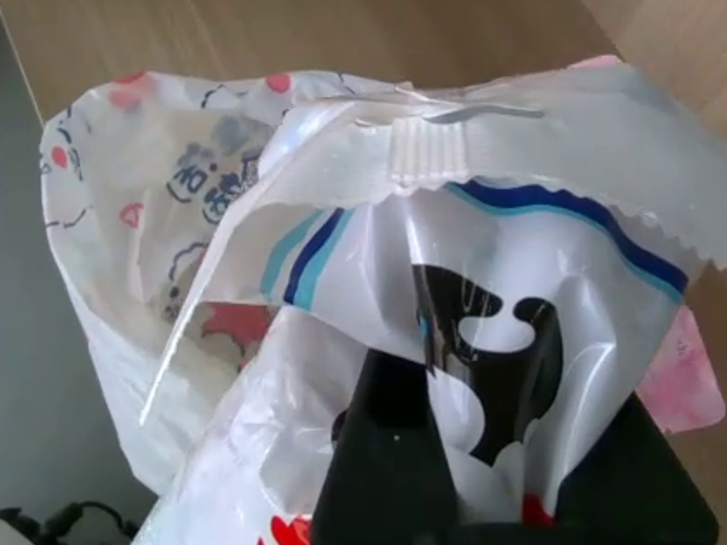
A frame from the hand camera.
Question: For this image, determine the depth of the spot at 127,51. Give it in cm.
Answer: 46.4

Question: Depth reading at the spot at 687,386 (cm)?
Answer: 22.3

Question: Which one is closer up, the spot at 557,9 or the spot at 108,122?
Answer: spot at 108,122

Question: Camera-wise, the spot at 299,348 or the spot at 32,14, which is closer?
Answer: spot at 299,348

Question: Give the 3D distance separating the spot at 108,122 and the spot at 32,14. Give it in cm.
Answer: 23.4

Question: Can you tell how far the spot at 96,400 is from the camera (cm)?
Answer: 104.8

